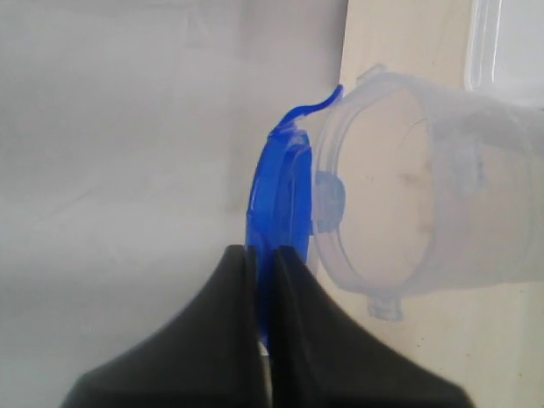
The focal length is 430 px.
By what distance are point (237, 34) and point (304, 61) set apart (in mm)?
85

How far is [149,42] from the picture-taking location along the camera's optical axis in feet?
1.468

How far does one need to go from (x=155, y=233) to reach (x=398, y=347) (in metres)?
0.271

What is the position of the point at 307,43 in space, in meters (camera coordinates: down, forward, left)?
(-0.189, 0.501, -0.042)

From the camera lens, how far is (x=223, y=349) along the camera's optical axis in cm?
6.7

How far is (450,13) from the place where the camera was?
34.4 centimetres

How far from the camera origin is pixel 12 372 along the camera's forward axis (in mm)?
448

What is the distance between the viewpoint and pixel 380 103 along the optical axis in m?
0.429

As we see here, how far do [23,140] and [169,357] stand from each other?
44.0cm

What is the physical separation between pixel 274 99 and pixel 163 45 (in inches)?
5.31

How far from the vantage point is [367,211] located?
445 mm

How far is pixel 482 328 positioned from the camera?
1.022 ft

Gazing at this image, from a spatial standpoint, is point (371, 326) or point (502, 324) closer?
point (502, 324)

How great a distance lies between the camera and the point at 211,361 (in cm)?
6.3

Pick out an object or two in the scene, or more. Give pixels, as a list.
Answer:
- blue lid (282, 212)
- clear container (427, 212)

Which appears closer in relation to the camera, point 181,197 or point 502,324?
point 502,324

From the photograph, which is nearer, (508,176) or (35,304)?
(508,176)

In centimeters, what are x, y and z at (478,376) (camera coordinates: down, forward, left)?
(12.1, 31.3, -14.5)
